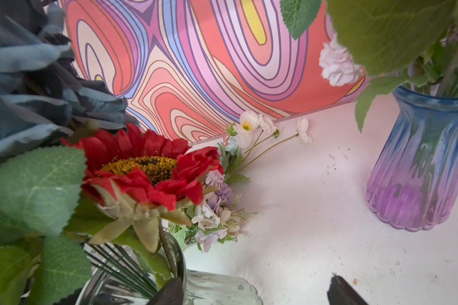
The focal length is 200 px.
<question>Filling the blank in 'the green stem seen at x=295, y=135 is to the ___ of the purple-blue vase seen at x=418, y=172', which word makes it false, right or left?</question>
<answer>Right</answer>
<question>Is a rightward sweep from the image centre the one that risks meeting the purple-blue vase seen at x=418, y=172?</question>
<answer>Yes</answer>
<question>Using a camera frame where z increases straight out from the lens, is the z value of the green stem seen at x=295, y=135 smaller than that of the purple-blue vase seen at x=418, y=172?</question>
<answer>No</answer>
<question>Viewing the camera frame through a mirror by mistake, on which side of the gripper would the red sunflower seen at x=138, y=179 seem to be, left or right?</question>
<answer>Right</answer>
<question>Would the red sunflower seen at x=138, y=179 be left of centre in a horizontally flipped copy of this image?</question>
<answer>No</answer>
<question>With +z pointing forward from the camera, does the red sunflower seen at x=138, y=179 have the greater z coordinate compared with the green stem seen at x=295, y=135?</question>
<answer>No</answer>
